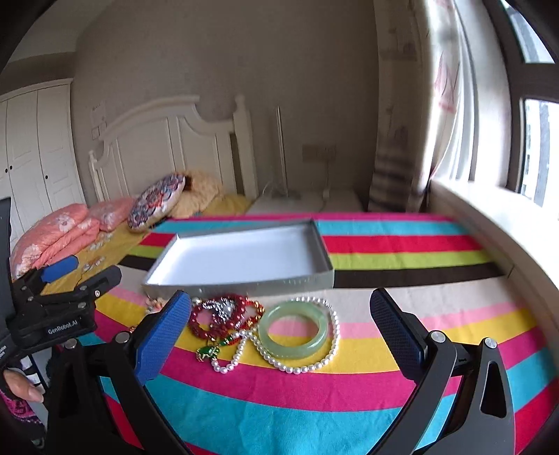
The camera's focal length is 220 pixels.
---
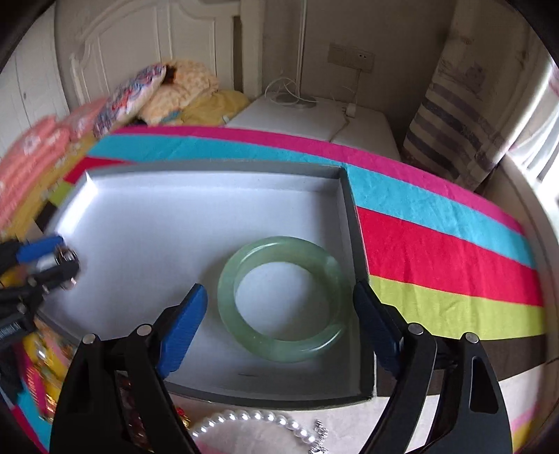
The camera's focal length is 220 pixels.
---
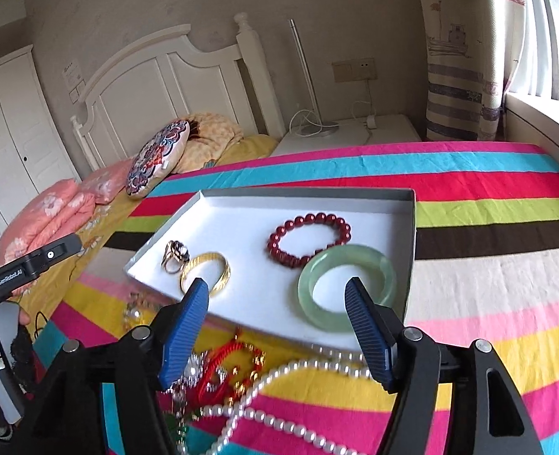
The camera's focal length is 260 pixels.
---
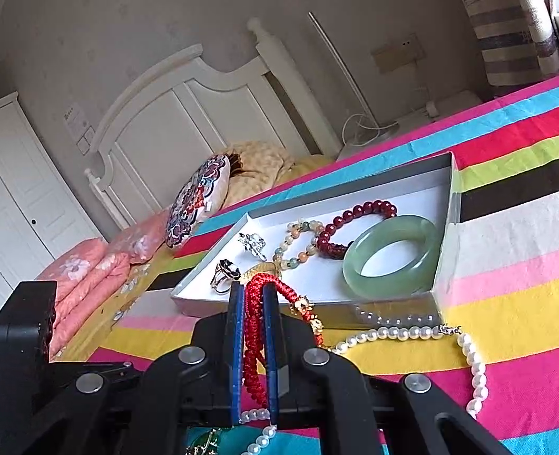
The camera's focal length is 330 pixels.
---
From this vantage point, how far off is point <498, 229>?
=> 8in
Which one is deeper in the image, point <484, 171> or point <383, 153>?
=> point <383, 153>
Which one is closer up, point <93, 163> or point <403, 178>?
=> point <403, 178>
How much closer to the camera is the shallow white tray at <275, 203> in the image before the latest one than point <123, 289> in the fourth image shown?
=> 34in
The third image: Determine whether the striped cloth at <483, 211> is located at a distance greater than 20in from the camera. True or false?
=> false
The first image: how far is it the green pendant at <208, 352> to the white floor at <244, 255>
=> 8in
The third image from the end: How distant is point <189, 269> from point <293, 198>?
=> 4in
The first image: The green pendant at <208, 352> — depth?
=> 8in
